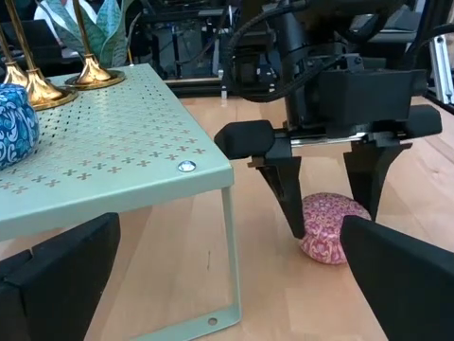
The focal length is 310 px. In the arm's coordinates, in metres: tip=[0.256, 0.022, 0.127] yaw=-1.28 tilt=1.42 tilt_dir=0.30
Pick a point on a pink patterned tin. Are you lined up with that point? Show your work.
Pink patterned tin: at (332, 227)
Spot straight below the gripper: below the image
Error right in the image ≈ 0.095 m
Error up in the image ≈ 0.120 m
Image right, in the arm's axes = (cos(yaw), sin(yaw)) = (cos(-1.28), sin(-1.28)) = (0.287, -0.958)
Image up, in the arm's axes = (-sin(yaw), cos(yaw)) = (0.958, 0.287)
Move = error right * image right + error up * image up = 0.095 * (0.287, -0.958) + 0.120 * (0.958, 0.287) = (0.142, -0.057) m
New position = tip + move = (0.256, 0.022) + (0.142, -0.057) = (0.398, -0.035) m
Length of the move = sqrt(0.142^2 + (-0.057)^2) = 0.153 m
Lined up (within 0.02 m)? 0.153 >= 0.02, so no
